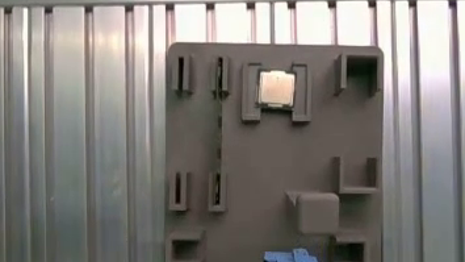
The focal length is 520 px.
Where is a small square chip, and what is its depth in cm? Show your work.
Pixel: (273, 87)
Opposite edges: (276, 70), (276, 108)
Apparent size = 108 − 70 = 38 px
Actual size ≈ 3.5 cm
Depth = focal length × actual size ÷ apparent size = 520 × 3.5 ÷ 38 = 47.9 cm
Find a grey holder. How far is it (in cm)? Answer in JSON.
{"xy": [273, 161], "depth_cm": 49.5}
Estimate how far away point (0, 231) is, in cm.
49.9
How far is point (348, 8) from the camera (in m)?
0.509
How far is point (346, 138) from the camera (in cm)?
49.6
